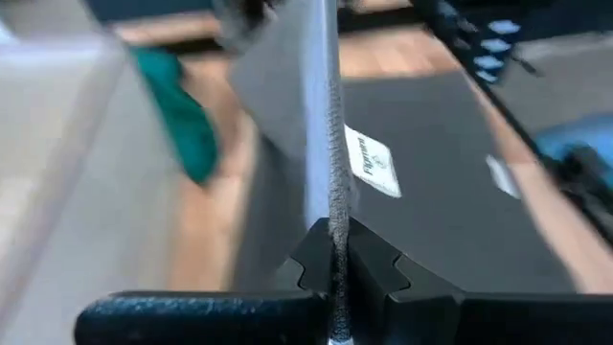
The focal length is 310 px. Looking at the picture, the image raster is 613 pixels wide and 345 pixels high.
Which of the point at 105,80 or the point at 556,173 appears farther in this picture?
the point at 556,173

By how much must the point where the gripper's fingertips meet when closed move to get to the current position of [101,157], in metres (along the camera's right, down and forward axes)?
(-0.179, -0.034, 0.141)

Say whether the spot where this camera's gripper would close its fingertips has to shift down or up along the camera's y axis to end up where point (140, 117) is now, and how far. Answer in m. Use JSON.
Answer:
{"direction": "up", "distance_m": 0.083}

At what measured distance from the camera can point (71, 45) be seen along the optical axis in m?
0.298

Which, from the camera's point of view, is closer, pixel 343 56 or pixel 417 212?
pixel 417 212

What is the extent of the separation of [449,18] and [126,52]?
0.623 metres

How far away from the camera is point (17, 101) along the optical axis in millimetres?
342

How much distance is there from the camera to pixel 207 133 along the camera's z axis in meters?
0.469

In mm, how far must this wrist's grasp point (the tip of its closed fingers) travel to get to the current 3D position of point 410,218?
300

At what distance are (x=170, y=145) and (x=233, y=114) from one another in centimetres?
12.6

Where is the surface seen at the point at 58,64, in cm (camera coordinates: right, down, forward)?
(-25.5, -11.3, 31.2)

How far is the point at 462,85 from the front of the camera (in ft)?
1.745

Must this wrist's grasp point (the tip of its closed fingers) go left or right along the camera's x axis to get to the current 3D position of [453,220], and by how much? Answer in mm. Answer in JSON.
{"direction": "right", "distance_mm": 168}

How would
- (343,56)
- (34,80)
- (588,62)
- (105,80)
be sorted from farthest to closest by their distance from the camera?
1. (588,62)
2. (343,56)
3. (34,80)
4. (105,80)

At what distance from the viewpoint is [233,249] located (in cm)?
37.3

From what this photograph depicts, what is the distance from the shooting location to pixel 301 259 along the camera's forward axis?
71 mm

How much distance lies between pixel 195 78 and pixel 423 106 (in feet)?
1.366

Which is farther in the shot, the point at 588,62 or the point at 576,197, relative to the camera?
the point at 588,62

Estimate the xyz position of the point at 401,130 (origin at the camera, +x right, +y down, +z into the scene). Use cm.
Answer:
(14.2, -6.9, 47.6)

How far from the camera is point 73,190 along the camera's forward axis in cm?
20.9

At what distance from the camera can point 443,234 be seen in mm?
369

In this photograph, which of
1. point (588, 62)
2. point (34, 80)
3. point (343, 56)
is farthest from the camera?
point (588, 62)

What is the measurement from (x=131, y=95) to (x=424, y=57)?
0.505 m

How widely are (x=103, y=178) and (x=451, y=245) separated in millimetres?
361

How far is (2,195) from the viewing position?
41.5 cm

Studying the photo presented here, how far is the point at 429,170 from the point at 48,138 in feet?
1.640

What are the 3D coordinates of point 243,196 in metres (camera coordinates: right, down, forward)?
(-0.088, 0.029, 0.418)
